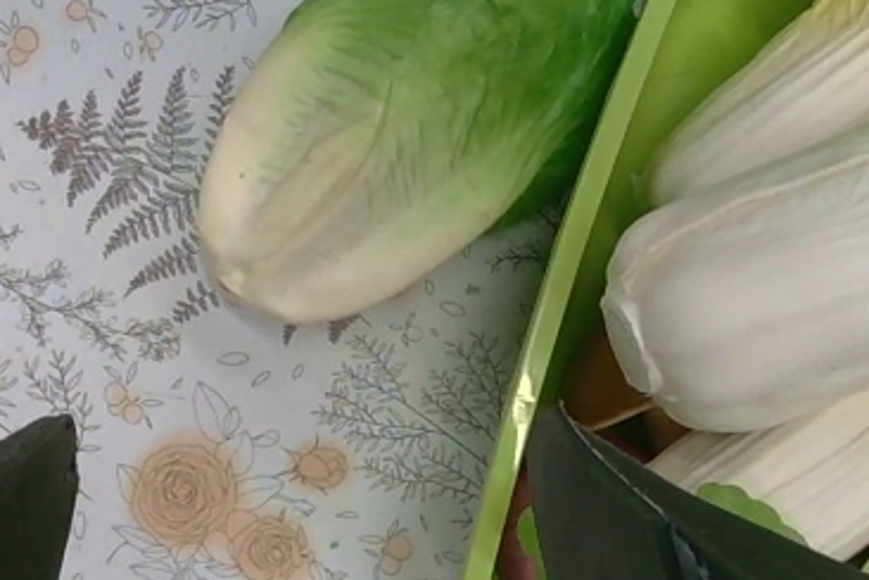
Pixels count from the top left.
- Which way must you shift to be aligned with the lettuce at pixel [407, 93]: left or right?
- Right
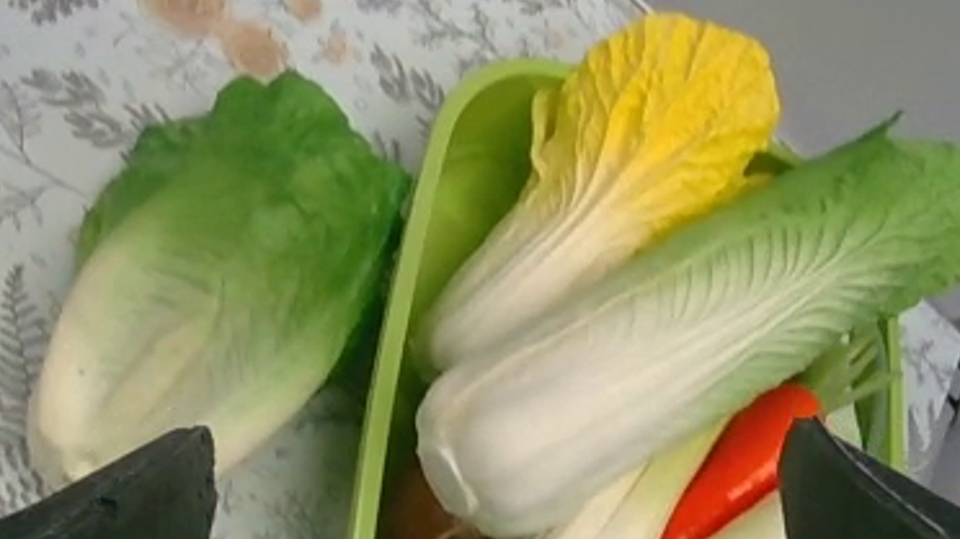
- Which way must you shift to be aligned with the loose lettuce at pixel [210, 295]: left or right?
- Left
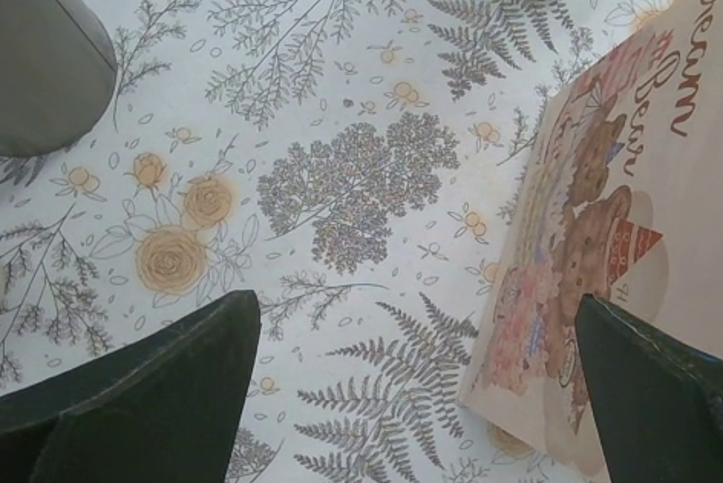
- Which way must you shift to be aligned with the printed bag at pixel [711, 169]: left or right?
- Right
